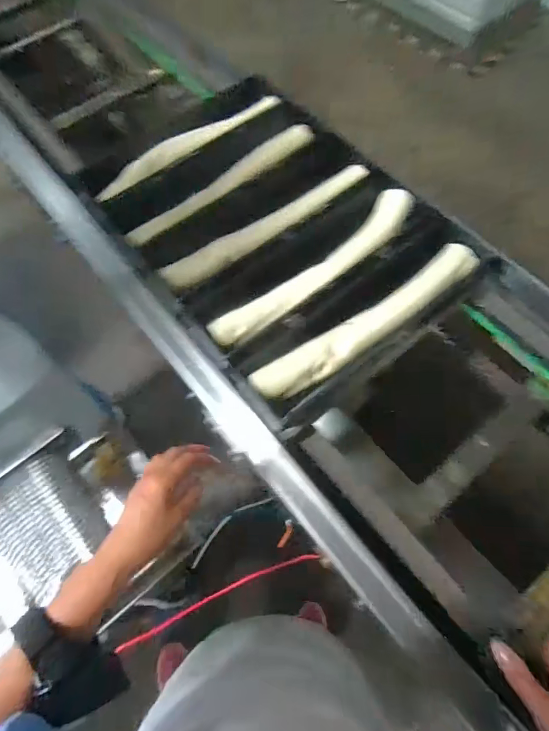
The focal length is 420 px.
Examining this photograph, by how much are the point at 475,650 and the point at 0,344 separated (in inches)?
32.67

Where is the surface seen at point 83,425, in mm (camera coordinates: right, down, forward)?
(-426, 133, 935)

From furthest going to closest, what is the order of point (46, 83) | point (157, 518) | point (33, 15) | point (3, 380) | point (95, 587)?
point (46, 83) > point (33, 15) > point (3, 380) > point (157, 518) > point (95, 587)

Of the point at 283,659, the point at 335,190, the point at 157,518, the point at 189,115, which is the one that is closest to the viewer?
the point at 157,518

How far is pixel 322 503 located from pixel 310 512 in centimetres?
1.8

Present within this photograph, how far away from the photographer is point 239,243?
608 mm

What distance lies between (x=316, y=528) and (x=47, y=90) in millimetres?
1584

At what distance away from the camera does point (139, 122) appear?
949mm

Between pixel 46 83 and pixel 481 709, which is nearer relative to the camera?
pixel 481 709

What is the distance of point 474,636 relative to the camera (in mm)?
427

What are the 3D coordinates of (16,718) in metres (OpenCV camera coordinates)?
(-0.166, 0.228, 0.271)

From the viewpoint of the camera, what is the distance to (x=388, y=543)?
1.619ft

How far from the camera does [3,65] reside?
122.9 cm

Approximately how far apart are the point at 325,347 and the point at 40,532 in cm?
45.3

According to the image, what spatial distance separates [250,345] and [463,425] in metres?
0.42

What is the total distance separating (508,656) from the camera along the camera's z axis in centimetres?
36.6

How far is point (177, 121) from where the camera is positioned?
38.92 inches

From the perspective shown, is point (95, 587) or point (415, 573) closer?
point (95, 587)

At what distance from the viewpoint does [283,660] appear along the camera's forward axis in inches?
20.22

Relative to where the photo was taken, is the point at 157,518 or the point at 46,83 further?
the point at 46,83

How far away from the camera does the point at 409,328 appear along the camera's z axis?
1.781 feet

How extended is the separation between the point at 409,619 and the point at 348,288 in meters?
0.40

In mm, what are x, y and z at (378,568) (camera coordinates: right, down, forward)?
(117, 230, 476)
